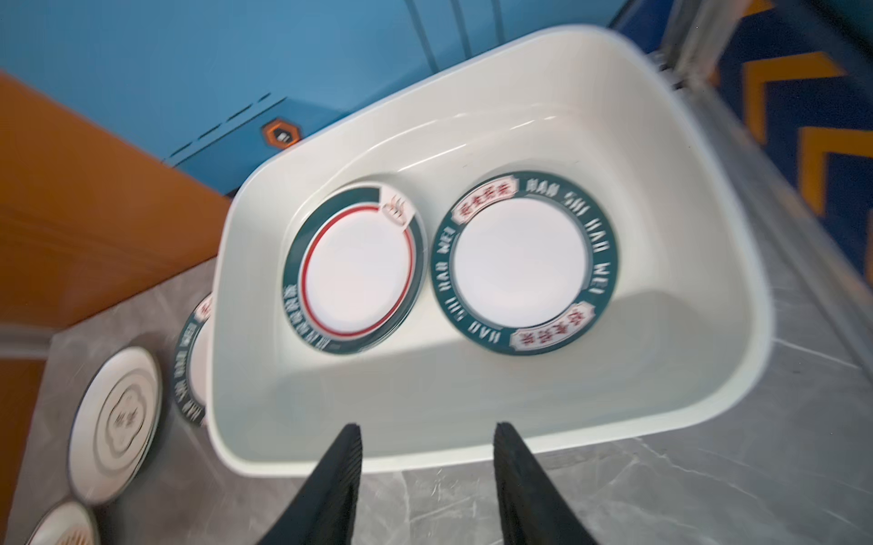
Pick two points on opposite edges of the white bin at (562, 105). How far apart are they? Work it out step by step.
Physical size ~ 46.9 cm
Edge pixels: (216, 296), (739, 207)
Apparent size = sqrt((739 - 216)**2 + (296 - 207)**2) = 531 px
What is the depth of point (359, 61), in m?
0.307
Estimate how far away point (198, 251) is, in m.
0.516
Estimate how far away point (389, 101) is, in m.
0.334
